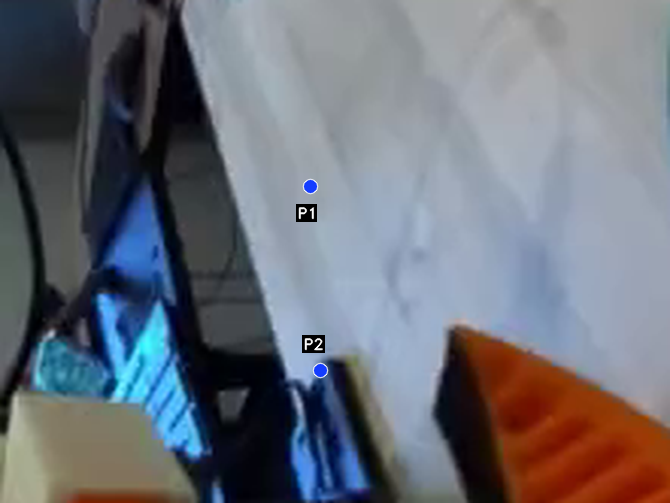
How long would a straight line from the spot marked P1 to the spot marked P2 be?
0.102 meters
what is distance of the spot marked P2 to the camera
0.537 meters
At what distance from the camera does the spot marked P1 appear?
0.581 meters
